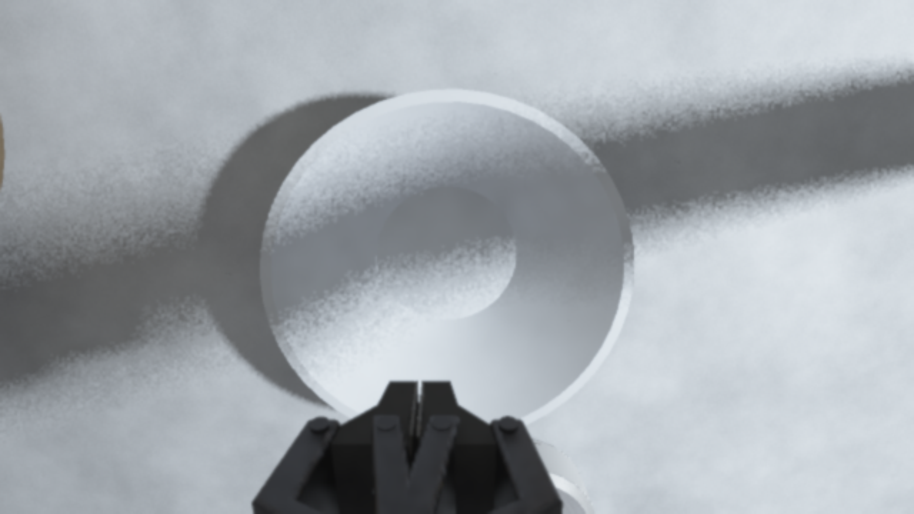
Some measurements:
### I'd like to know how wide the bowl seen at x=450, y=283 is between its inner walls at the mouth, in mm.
152

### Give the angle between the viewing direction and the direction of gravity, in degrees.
18

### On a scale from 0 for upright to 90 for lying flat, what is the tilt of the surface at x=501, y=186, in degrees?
46

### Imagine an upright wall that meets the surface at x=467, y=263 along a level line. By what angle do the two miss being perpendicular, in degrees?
0

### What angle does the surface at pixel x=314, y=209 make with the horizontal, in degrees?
45

